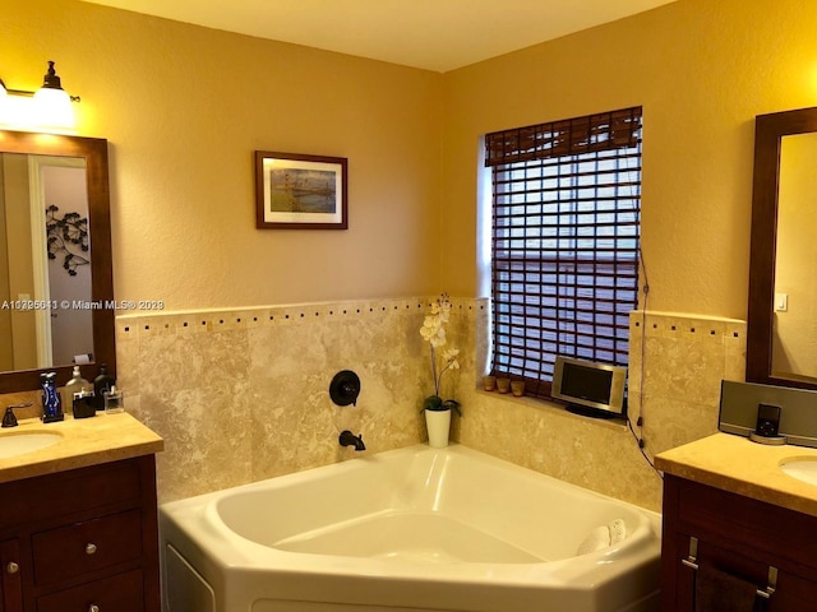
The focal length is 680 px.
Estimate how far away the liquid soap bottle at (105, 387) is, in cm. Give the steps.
Opposite edges: (103, 363), (99, 410)
Real size: about 17.0 cm
Size in pixels = sqrt((103 - 99)^2 + (410 - 363)^2) = 47 px
Depth = focal length * real size / size in pixels = 680 * 17.0 / 47 = 246.0 cm
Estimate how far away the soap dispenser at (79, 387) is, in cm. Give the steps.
Opposite edges: (78, 365), (71, 414)
Real size: about 17.9 cm
Size in pixels = sqrt((78 - 71)^2 + (414 - 365)^2) = 49 px
Depth = focal length * real size / size in pixels = 680 * 17.9 / 49 = 248.4 cm
